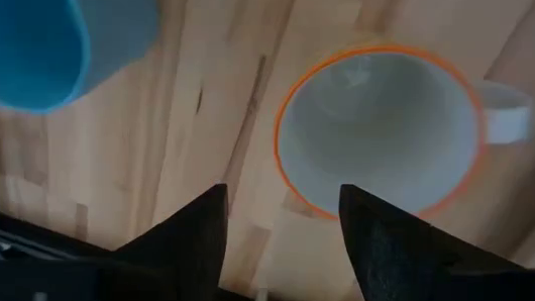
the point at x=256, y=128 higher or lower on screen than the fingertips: higher
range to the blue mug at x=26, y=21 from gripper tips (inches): 8.0
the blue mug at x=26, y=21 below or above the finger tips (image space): above
